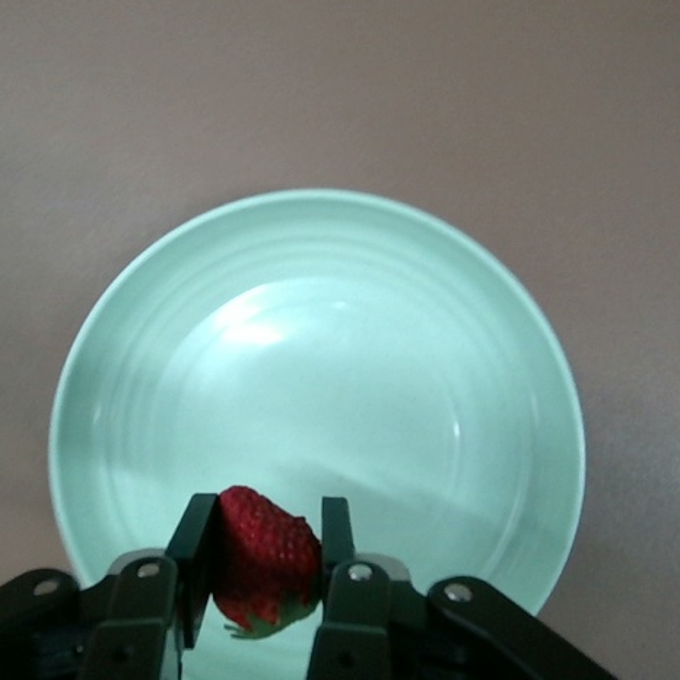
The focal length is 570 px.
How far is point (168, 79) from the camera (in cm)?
23.5
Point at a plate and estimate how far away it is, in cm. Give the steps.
Location: (307, 345)
Edges: (61, 378), (579, 410)
Size in the image = sqrt((579 - 61)^2 + (410 - 378)^2) = 519 px
True size: about 19.1 cm
Depth = focal length * true size / size in the image = 570 * 19.1 / 519 = 21.0 cm
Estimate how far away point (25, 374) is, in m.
0.238
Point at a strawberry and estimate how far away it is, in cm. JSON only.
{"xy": [264, 585], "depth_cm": 13.0}
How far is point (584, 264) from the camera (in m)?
0.227
